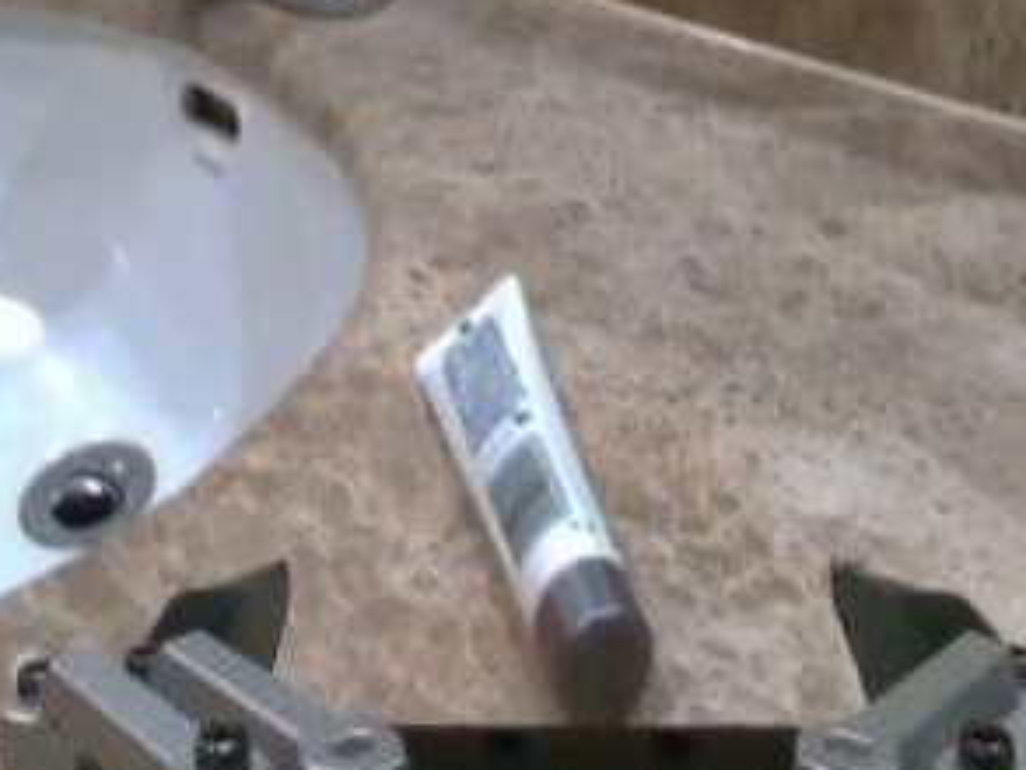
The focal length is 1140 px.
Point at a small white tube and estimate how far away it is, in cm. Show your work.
Position in the image: (544, 530)
Edges: (489, 525), (590, 487)
Size in pixels = √((590 - 489)² + (525 - 487)²) = 108 px
Actual size ≈ 2.3 cm
Distance = focal length × actual size / size in pixels = 1140 × 2.3 / 108 = 24.3 cm
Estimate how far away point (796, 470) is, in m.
0.280
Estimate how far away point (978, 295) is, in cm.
33.2
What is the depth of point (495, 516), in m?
0.248
